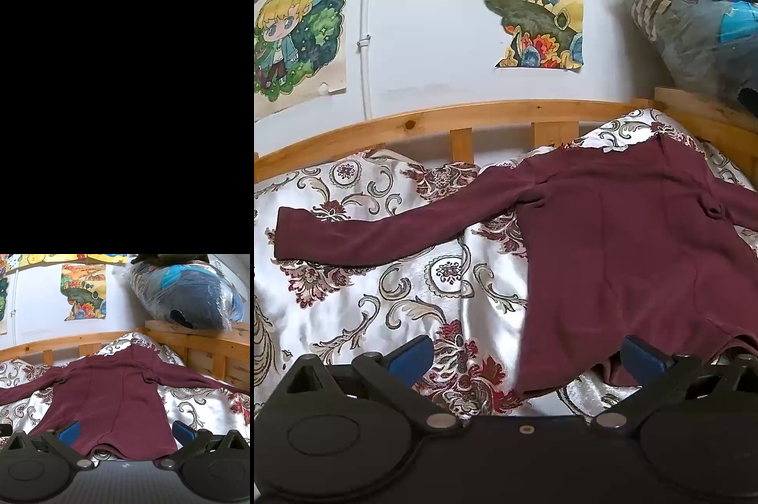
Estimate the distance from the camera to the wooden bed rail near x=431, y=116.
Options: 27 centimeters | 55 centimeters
55 centimeters
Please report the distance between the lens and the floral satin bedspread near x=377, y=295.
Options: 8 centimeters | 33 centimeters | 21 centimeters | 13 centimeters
33 centimeters
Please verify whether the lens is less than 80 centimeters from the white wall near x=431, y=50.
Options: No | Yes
Yes
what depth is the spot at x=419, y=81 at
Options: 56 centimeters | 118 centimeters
56 centimeters
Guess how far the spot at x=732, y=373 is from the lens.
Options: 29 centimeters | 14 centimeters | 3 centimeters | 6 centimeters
6 centimeters
